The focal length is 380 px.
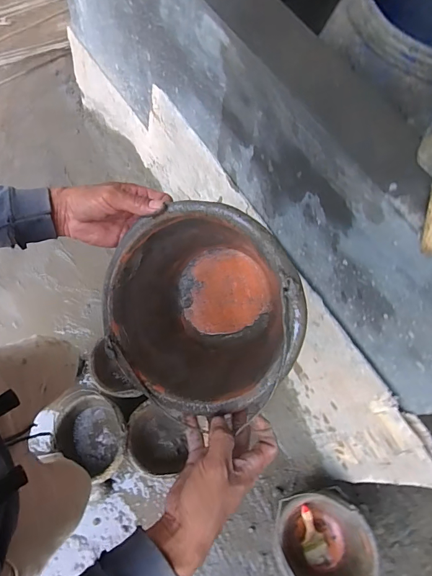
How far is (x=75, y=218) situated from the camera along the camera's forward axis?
45.3 cm

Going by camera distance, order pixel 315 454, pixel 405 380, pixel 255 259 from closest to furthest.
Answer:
pixel 255 259, pixel 405 380, pixel 315 454

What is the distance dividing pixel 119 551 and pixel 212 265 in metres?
0.391

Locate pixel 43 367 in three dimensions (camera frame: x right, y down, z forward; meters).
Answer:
(-0.333, 0.153, 0.693)

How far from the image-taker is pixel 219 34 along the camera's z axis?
0.798 metres

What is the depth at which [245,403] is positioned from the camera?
0.452m

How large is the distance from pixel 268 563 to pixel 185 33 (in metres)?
1.528

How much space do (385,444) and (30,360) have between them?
819 millimetres

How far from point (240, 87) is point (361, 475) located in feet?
3.343

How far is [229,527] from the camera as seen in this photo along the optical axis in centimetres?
124.4

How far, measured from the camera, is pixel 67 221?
0.454m

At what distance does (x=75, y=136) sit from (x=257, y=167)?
50.42 inches

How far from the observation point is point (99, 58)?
4.676 ft

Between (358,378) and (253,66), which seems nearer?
(253,66)

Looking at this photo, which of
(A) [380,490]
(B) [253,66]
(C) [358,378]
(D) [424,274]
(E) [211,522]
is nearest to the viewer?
(E) [211,522]

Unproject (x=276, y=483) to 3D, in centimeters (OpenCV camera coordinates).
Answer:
(19.6, 66.4, 131.4)

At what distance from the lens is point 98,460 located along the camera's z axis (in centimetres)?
119.8

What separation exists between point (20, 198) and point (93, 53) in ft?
4.307

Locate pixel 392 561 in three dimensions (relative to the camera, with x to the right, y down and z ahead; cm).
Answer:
(53.7, 85.0, 123.9)

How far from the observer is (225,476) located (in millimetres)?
388

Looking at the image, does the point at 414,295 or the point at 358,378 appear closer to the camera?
the point at 414,295

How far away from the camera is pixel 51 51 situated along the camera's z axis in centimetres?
198.4

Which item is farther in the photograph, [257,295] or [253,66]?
[253,66]
